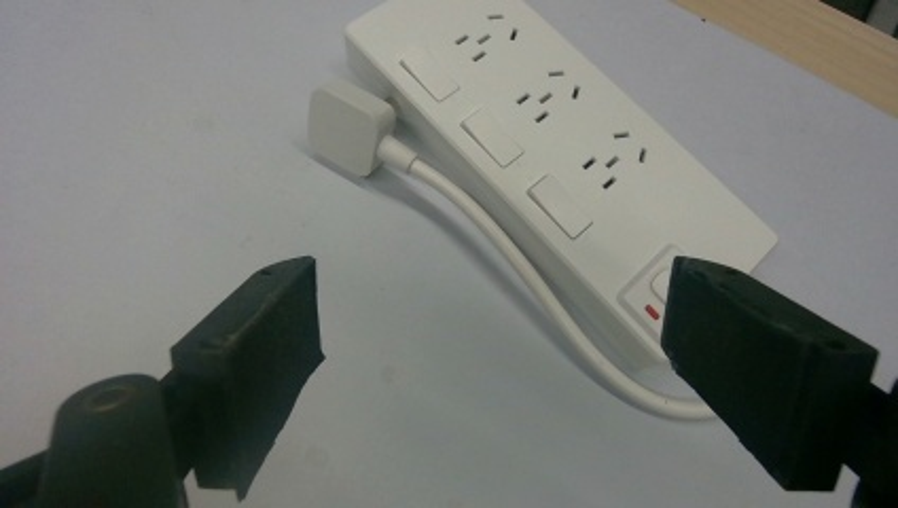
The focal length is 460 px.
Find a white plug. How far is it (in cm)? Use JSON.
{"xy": [346, 128], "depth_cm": 20.3}
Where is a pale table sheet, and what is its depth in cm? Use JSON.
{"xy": [159, 128], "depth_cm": 22.4}
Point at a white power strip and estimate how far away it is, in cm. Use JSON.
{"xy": [551, 159], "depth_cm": 20.7}
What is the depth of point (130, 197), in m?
0.212
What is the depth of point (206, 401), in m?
0.065
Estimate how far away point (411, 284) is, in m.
0.209
